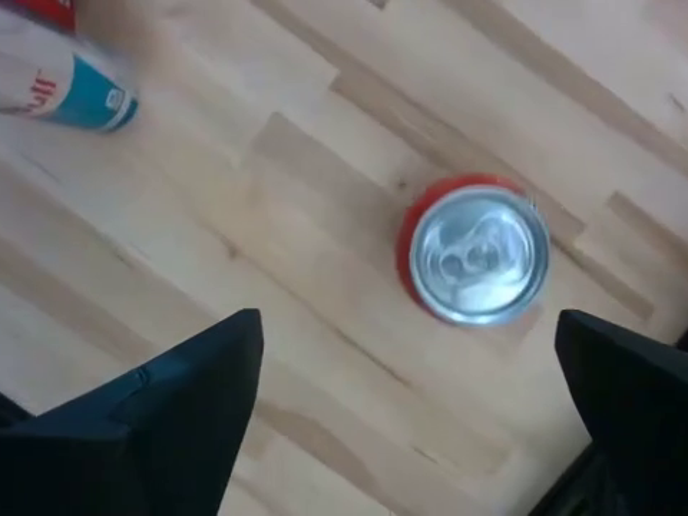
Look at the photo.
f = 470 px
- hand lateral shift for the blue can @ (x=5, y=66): left by 0.169 metres
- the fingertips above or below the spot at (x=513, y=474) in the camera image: above
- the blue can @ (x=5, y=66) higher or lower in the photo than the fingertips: higher
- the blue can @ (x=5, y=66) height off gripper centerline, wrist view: up by 0.062 metres
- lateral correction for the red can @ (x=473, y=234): right
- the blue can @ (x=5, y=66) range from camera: 0.196 metres
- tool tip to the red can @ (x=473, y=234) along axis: 0.074 metres
